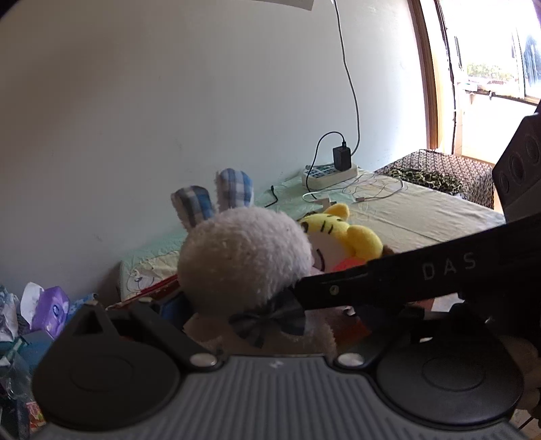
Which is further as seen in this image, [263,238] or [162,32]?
[162,32]

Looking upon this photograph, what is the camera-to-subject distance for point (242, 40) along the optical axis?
0.562 metres

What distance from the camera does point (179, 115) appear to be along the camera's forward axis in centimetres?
55.5

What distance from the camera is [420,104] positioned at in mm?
1148

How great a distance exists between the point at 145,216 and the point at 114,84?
1.154 ft

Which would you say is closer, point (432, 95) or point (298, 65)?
point (298, 65)

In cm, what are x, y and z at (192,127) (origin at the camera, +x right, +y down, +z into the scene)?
(-22.2, -25.1, 58.6)

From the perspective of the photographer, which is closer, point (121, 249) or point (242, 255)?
point (242, 255)

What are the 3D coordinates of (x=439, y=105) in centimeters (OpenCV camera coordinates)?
(98.2, -72.7, 118.0)

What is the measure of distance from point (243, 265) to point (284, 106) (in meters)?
0.724

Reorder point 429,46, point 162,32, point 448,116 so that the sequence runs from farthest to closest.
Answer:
point 448,116 > point 429,46 > point 162,32

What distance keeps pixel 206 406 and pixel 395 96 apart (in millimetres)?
1296

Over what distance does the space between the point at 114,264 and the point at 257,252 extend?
0.642 m

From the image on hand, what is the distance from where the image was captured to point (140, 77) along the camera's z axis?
0.460 metres

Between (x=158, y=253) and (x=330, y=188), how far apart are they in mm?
490

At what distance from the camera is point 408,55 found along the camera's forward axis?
979mm

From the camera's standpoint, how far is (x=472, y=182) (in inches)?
32.08

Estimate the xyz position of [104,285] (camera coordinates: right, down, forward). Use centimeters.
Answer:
(-48.4, 16.8, 56.1)

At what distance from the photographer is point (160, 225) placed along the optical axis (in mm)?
620

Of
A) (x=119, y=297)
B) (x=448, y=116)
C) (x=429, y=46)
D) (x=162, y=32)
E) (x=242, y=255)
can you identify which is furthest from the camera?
(x=448, y=116)

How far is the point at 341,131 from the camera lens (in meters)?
0.881

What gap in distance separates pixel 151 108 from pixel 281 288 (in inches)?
23.37

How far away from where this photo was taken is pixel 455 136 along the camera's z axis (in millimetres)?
1403
